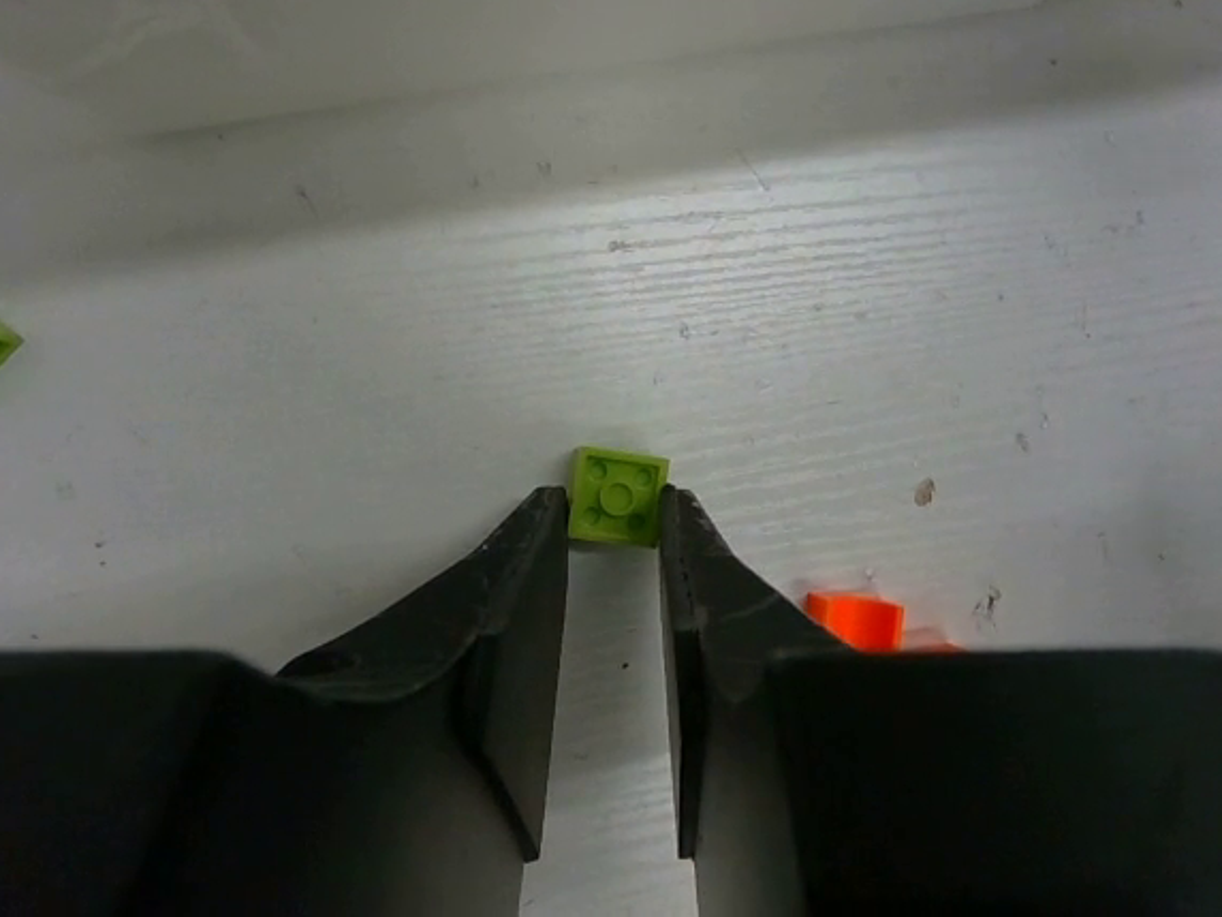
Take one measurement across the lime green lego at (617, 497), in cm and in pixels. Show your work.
Actual span ≈ 1.6 cm
Endpoints: (612, 541), (623, 454)
Apparent span = √((623 - 612)² + (541 - 454)²) = 88 px
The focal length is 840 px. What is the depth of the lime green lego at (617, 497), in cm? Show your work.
Depth = focal length × actual span / apparent span = 840 × 1.6 / 88 = 15.3 cm
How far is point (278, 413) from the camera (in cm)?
14.6
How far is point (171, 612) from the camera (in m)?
0.142
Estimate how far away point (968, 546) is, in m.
0.171
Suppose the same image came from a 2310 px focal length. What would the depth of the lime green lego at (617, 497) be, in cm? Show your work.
Depth = focal length × actual span / apparent span = 2310 × 1.6 / 88 = 42.0 cm
